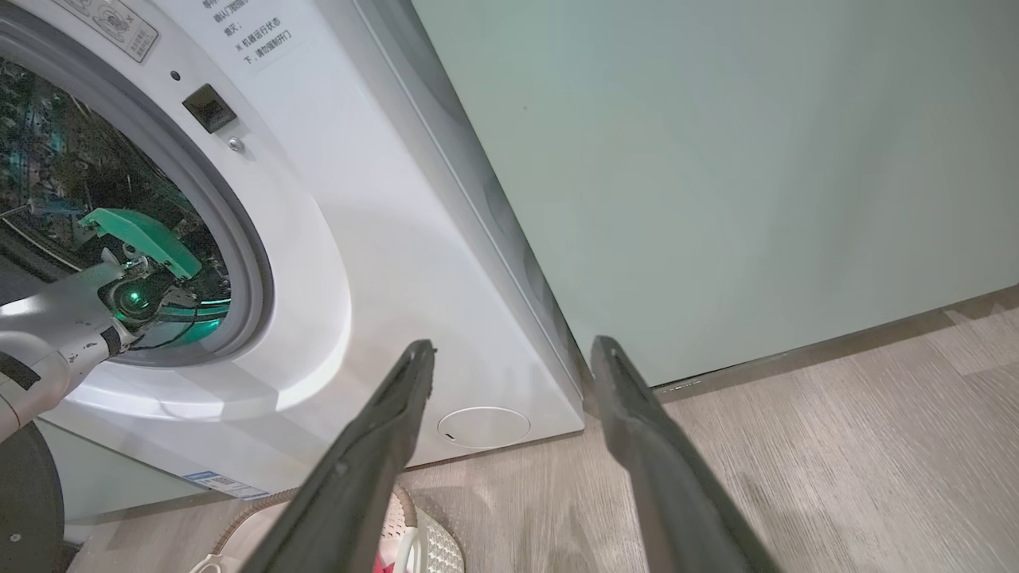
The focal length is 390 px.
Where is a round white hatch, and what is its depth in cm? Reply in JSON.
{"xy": [483, 426], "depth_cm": 47.1}
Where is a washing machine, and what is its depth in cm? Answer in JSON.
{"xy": [383, 239], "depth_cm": 27.2}
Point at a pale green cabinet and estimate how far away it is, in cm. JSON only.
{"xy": [716, 159], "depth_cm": 24.5}
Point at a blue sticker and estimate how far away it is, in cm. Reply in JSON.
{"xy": [216, 481], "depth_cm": 58.6}
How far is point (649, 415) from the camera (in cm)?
7.5
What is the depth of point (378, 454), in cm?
6.9
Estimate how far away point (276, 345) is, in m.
0.39
